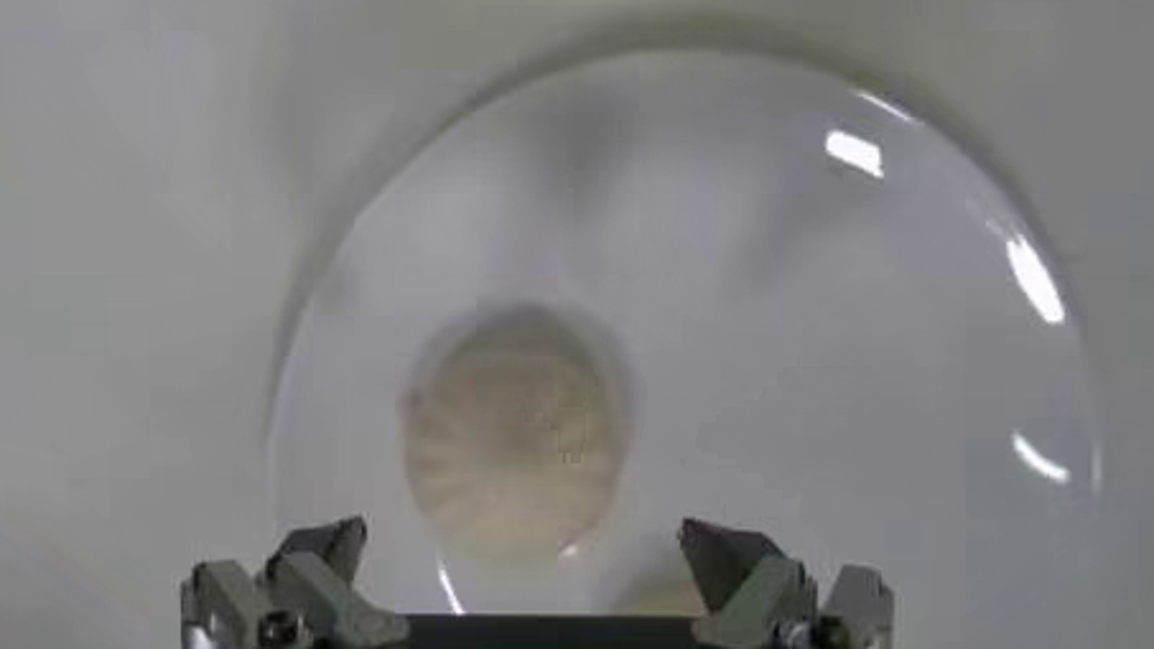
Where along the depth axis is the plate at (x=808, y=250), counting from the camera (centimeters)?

about 32.4 centimeters

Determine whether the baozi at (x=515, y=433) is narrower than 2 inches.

no

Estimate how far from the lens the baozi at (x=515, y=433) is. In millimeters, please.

about 322 millimeters

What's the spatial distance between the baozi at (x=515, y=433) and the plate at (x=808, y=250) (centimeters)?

about 13.5 centimeters

